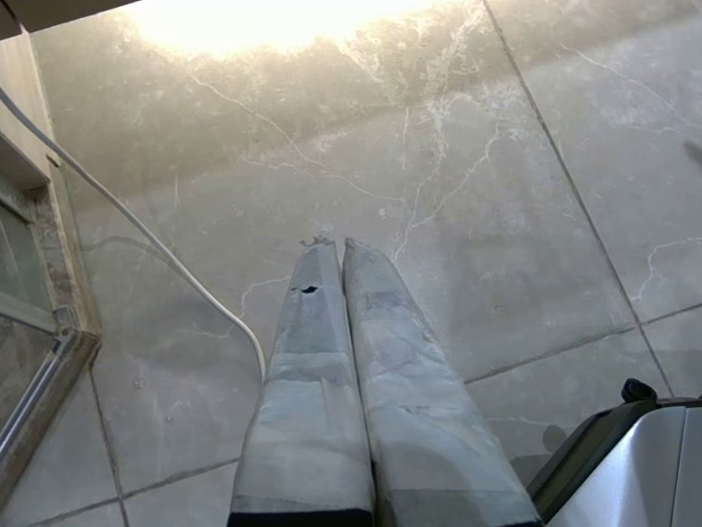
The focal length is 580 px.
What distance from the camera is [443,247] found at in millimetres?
648

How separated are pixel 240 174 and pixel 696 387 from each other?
0.536 m

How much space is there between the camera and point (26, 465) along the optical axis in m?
0.532

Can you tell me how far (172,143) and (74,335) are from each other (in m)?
0.251

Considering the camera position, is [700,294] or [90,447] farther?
[700,294]

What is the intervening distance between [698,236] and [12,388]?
0.745m

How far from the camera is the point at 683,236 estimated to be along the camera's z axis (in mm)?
675

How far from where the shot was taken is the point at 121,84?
674 millimetres

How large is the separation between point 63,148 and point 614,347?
2.143 ft

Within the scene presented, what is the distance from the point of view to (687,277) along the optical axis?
26.03 inches

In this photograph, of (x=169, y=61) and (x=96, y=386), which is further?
(x=169, y=61)

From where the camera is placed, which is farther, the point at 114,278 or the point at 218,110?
the point at 218,110

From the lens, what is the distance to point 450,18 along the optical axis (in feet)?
2.413

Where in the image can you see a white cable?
(145, 226)

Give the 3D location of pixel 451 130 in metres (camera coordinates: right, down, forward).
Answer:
(0.112, -0.154, 0.691)

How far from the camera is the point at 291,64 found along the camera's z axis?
69.9 cm

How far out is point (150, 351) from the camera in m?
0.583

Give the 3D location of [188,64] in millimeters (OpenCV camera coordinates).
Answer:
(-201, -241, 688)
